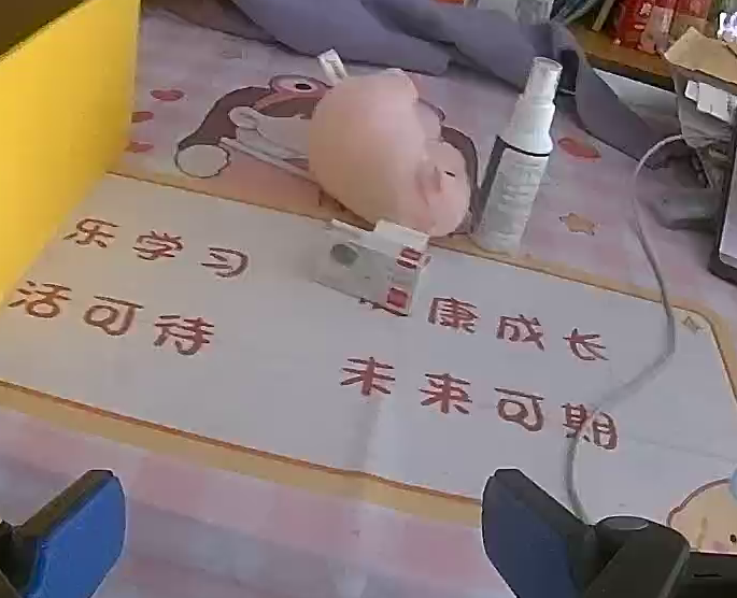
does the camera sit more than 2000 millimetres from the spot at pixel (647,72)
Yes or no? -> no
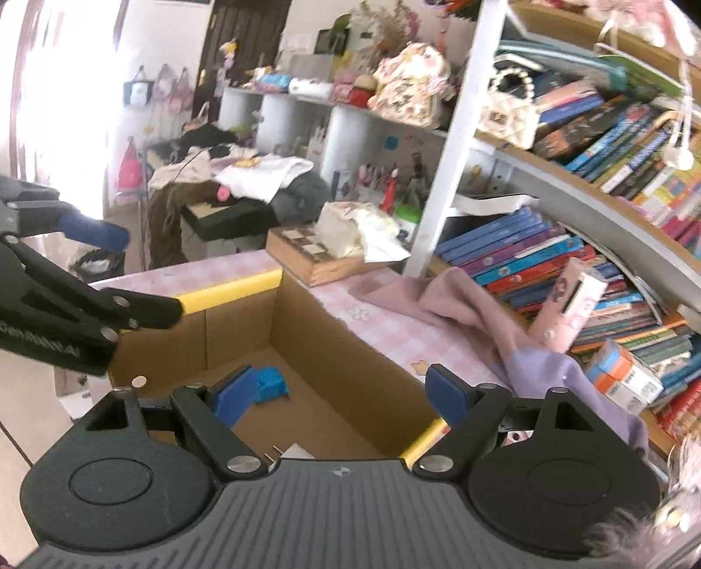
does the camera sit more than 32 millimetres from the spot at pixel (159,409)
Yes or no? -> yes
